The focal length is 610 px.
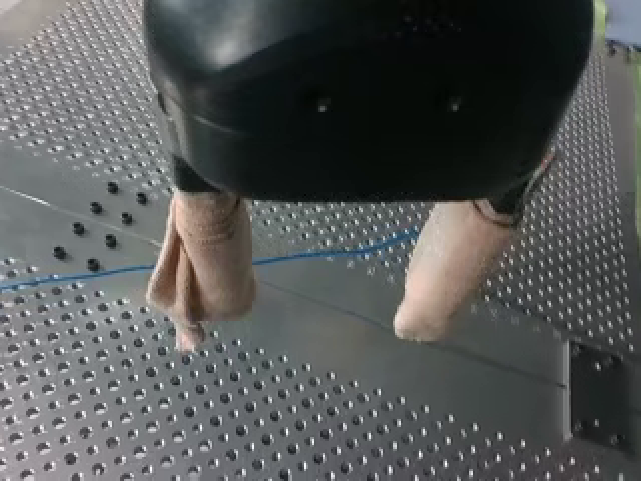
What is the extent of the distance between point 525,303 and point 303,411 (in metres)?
0.253

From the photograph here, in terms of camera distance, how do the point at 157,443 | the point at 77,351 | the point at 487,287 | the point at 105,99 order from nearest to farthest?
the point at 157,443 < the point at 77,351 < the point at 487,287 < the point at 105,99

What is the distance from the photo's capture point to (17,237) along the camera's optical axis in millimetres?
513

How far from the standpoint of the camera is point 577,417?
0.505 meters

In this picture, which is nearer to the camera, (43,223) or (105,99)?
(43,223)

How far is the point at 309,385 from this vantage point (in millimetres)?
476

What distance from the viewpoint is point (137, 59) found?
0.724 metres

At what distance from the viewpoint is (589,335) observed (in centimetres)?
57.5

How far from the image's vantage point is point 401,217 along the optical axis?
0.632 m

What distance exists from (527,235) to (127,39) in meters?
0.524

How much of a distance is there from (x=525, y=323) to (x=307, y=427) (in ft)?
0.786

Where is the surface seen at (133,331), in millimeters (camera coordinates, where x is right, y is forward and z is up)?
(-150, 480, -73)

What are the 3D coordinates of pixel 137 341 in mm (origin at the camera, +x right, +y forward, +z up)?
(-144, 473, -80)

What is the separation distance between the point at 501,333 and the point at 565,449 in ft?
0.363

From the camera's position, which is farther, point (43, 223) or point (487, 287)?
point (487, 287)

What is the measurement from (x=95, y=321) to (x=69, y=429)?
91 mm

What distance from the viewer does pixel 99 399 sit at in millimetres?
432

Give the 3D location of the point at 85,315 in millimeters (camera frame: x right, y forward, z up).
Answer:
(-187, 476, -60)

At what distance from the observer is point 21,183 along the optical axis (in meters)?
0.555

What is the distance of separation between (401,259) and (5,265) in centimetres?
35.2

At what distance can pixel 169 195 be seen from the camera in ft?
1.917

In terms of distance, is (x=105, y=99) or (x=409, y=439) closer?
(x=409, y=439)

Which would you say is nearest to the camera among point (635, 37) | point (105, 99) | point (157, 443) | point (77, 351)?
point (157, 443)
